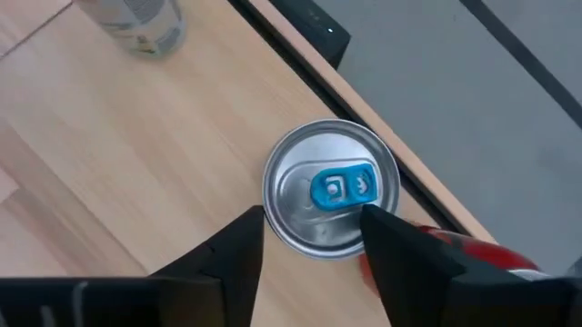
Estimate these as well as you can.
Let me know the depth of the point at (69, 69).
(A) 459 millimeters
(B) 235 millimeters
B
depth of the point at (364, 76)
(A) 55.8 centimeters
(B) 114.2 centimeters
B
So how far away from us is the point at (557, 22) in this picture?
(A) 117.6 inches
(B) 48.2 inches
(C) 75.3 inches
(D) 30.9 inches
B
